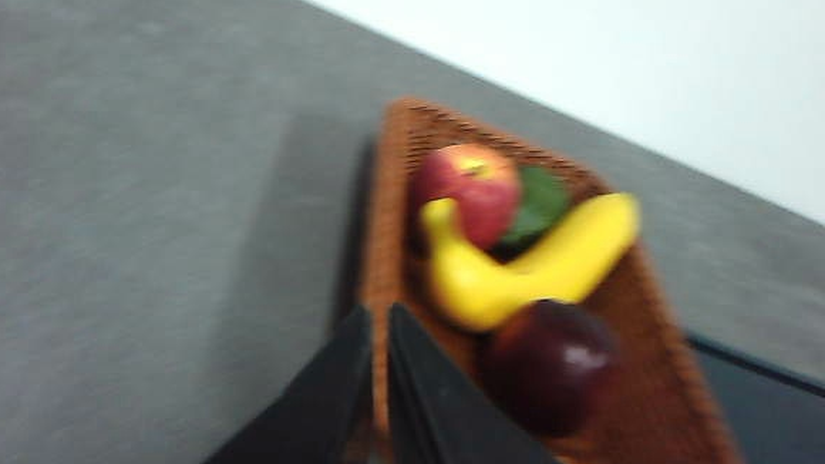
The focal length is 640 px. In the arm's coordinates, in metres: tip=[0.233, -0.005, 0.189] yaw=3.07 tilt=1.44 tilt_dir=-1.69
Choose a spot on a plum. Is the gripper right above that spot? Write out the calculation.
Plum: at (551, 362)
Spot straight below the gripper: below the picture
Error right in the picture ≈ 0.131 m
Error up in the picture ≈ 0.136 m
Picture right, in the arm's axes = (cos(yaw), sin(yaw)) = (cos(3.07), sin(3.07)) = (-0.997, 0.072)
Picture up, in the arm's axes = (-sin(yaw), cos(yaw)) = (-0.072, -0.997)
Move = error right * picture right + error up * picture up = 0.131 * (-0.997, 0.072) + 0.136 * (-0.072, -0.997) = (-0.140, -0.126) m
New position = tip + move = (0.233, -0.005) + (-0.140, -0.126) = (0.093, -0.131) m
Distance to move = sqrt((-0.140)^2 + (-0.126)^2) = 0.188 m
Lined up (within 0.02 m)? 0.188 >= 0.02, so no
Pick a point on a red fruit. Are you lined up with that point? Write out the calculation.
Red fruit: at (468, 190)
Spot straight below the gripper: below the picture
Error right in the picture ≈ 0.088 m
Error up in the picture ≈ 0.237 m
Picture right, in the arm's axes = (cos(yaw), sin(yaw)) = (cos(3.07), sin(3.07)) = (-0.997, 0.072)
Picture up, in the arm's axes = (-sin(yaw), cos(yaw)) = (-0.072, -0.997)
Move = error right * picture right + error up * picture up = 0.088 * (-0.997, 0.072) + 0.237 * (-0.072, -0.997) = (-0.105, -0.230) m
New position = tip + move = (0.233, -0.005) + (-0.105, -0.230) = (0.128, -0.235) m
Distance to move = sqrt((-0.105)^2 + (-0.230)^2) = 0.253 m
Lined up (within 0.02 m)? 0.253 >= 0.02, so no
